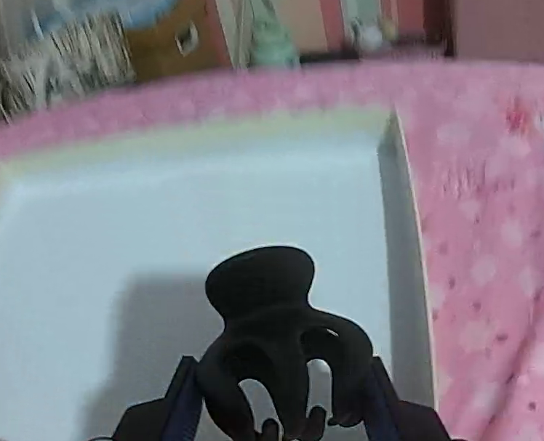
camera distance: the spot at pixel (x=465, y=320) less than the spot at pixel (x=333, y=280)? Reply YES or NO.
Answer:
YES
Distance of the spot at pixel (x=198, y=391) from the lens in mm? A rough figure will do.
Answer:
105
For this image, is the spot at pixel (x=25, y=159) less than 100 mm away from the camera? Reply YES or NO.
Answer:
NO
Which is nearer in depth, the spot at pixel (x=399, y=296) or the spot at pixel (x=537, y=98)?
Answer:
spot at pixel (x=399, y=296)
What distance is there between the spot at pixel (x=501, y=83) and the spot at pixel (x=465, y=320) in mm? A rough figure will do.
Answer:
222
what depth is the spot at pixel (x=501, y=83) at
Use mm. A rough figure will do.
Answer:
314
